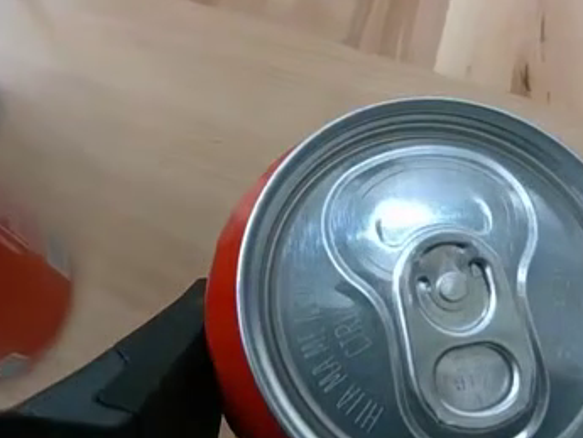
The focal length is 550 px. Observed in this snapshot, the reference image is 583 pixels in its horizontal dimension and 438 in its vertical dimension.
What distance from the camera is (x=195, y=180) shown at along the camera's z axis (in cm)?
22.9

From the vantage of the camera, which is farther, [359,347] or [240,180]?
[240,180]

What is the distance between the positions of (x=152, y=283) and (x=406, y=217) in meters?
0.152

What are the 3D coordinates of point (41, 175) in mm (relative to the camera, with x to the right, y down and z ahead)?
(-102, -18, 231)

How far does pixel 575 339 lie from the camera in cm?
7.3

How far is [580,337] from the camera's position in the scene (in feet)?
0.239

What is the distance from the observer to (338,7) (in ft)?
1.047

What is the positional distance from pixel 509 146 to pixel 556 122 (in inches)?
7.02

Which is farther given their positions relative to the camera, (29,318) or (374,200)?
(29,318)

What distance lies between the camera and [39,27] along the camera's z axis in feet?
0.853

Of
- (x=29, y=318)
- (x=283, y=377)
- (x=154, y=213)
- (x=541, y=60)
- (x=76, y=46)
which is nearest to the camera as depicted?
(x=283, y=377)

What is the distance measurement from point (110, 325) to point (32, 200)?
0.063 meters

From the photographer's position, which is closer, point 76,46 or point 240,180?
point 240,180

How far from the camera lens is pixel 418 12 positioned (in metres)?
0.318

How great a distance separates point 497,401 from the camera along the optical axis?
0.233 ft

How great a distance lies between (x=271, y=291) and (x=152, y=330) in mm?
19

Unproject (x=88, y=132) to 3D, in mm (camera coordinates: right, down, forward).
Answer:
(-86, -37, 238)

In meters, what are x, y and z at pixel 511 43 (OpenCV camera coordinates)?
(0.128, -0.102, 0.309)

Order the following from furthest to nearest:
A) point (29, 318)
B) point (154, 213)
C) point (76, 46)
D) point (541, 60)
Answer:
point (541, 60), point (76, 46), point (154, 213), point (29, 318)

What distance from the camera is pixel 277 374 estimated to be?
0.233 feet

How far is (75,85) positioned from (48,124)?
0.072 ft

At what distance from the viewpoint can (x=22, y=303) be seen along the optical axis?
174mm
